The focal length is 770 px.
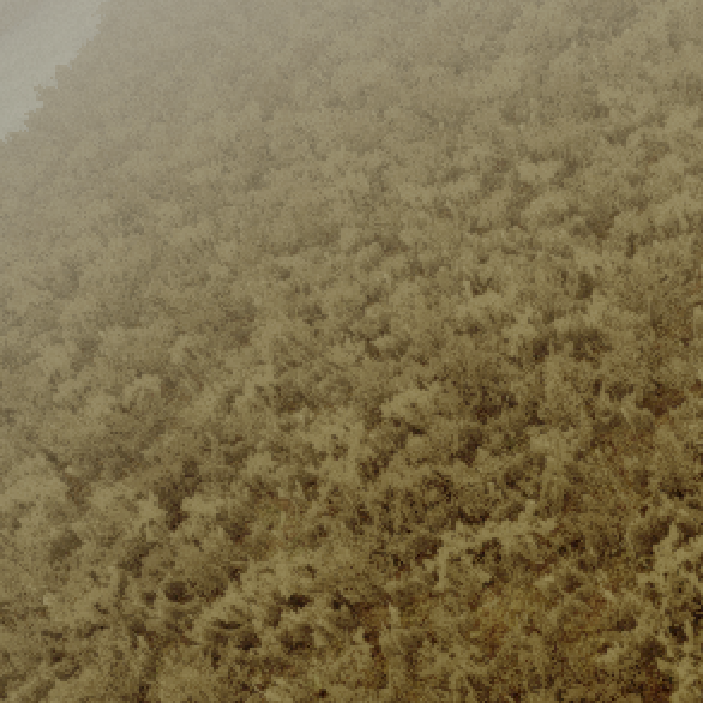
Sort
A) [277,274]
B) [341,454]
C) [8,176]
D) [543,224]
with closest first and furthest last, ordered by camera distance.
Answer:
[341,454] → [543,224] → [277,274] → [8,176]

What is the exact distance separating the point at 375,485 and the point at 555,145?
201 inches

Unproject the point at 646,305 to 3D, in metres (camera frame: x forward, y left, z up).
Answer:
(6.91, -2.79, 0.42)

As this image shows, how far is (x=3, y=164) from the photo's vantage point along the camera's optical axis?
19369mm

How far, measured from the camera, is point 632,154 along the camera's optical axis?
8.51 metres

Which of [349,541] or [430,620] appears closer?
[430,620]

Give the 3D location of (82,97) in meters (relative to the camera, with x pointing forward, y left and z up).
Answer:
(21.93, 6.86, 6.61)

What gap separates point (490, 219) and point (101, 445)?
5010 millimetres

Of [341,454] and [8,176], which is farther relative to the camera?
[8,176]

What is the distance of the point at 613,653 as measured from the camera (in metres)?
4.61

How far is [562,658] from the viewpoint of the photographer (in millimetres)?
5013

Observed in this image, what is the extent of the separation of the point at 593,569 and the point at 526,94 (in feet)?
24.2

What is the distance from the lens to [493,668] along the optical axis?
198 inches

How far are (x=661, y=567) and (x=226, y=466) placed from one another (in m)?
4.63

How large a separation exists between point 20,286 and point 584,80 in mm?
9359

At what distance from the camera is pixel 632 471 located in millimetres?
5683

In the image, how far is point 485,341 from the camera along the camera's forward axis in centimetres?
715

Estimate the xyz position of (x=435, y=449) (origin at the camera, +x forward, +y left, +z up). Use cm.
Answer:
(653, -76, -86)

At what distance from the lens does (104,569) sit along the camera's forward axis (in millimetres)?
7269

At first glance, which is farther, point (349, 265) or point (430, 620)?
point (349, 265)

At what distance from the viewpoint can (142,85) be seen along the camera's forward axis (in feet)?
64.4

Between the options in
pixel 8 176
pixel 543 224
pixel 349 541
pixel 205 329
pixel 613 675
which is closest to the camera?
pixel 613 675

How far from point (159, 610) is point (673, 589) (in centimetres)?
420
